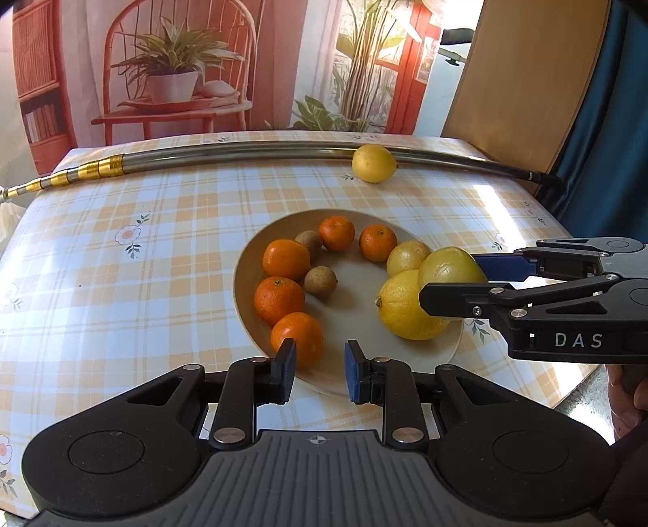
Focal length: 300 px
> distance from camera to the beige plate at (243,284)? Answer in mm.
roughly 225 mm
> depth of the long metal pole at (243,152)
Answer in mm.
roughly 379 mm
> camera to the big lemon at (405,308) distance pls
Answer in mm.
roughly 205 mm
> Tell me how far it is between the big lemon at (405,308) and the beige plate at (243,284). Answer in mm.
roughly 120 mm
